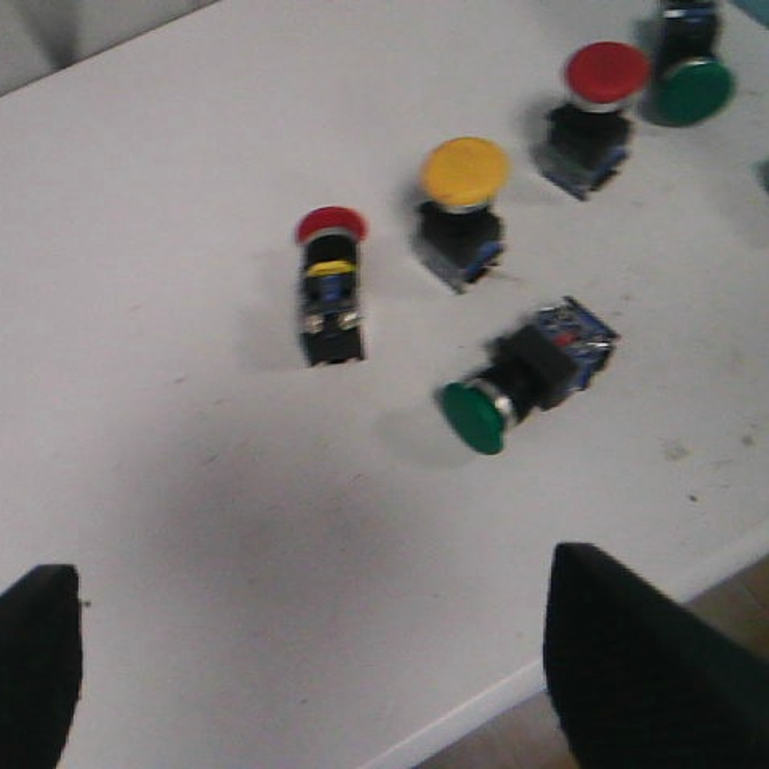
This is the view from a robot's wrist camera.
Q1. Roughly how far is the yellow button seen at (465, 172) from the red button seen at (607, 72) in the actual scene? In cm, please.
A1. 9.2cm

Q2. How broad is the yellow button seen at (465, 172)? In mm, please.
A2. 39mm

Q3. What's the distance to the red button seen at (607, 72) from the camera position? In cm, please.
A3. 38.6cm

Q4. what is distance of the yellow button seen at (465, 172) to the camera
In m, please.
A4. 0.364m

